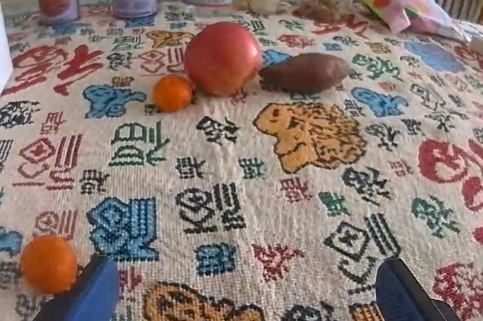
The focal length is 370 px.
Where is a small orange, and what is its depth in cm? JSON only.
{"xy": [172, 93], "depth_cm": 30.2}
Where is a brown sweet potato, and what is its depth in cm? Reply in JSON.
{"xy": [306, 73], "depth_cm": 33.5}
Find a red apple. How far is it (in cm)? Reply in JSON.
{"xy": [223, 58], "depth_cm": 30.1}
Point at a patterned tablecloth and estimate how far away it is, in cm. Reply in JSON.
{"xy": [310, 185], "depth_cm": 25.7}
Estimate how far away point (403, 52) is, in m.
0.472
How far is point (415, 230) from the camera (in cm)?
23.2
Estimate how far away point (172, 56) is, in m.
0.396
